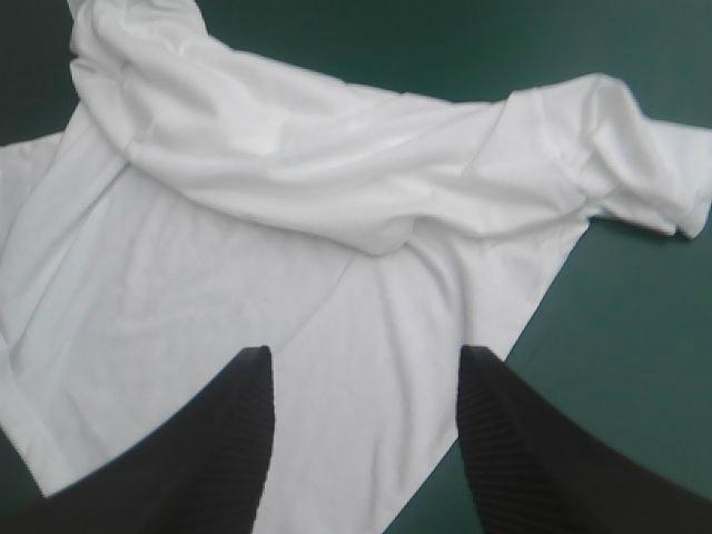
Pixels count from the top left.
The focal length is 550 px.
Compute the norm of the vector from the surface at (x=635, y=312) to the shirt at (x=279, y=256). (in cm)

Close to 25.5 centimeters.

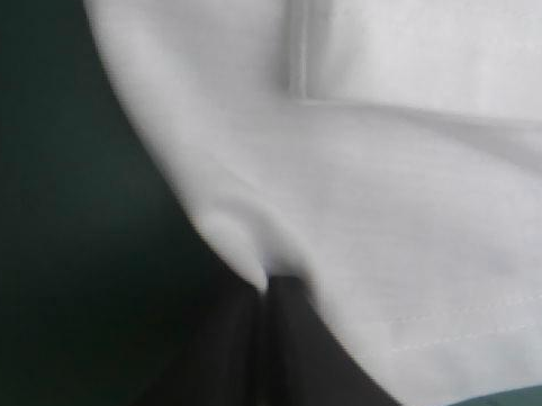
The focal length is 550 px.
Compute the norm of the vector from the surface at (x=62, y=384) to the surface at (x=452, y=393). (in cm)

Close to 8.5 centimeters.

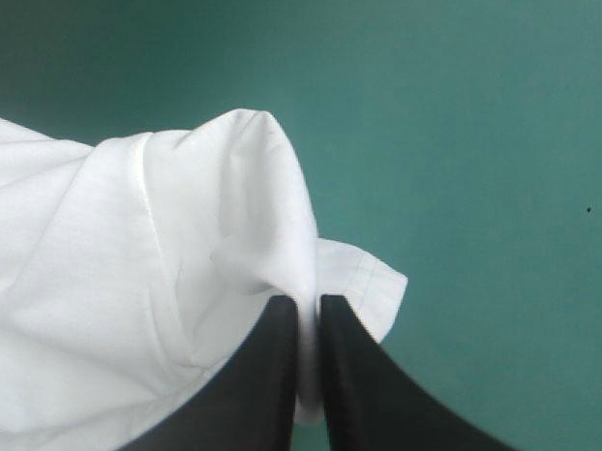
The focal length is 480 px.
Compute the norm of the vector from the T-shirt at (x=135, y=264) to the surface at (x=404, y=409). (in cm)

Close to 16.5 centimeters.

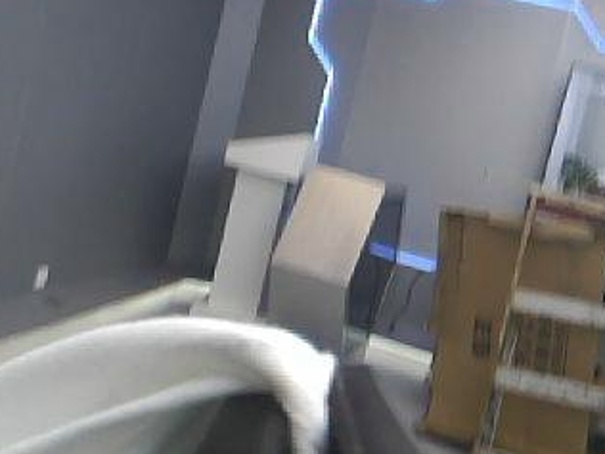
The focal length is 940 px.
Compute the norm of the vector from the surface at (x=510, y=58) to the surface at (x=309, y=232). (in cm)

Close to 190.2 centimeters.

